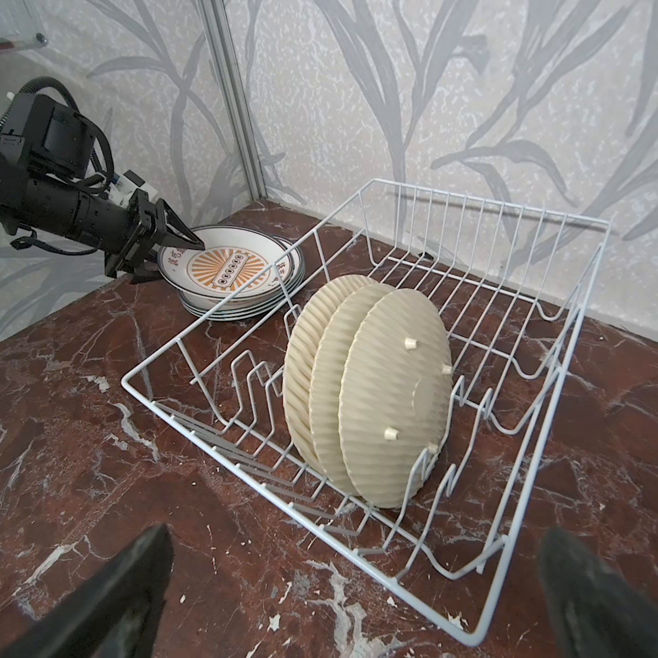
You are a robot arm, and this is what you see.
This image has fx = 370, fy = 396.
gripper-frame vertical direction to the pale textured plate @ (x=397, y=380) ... down
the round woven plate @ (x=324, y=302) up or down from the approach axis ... down
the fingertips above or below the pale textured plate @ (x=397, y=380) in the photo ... below
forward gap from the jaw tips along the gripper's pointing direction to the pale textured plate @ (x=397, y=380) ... 7.4 in
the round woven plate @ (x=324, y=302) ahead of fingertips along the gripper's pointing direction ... 8.7 in
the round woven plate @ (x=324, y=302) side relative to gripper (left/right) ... left
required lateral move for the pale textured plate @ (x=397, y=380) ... right
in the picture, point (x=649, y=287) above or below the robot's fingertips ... above
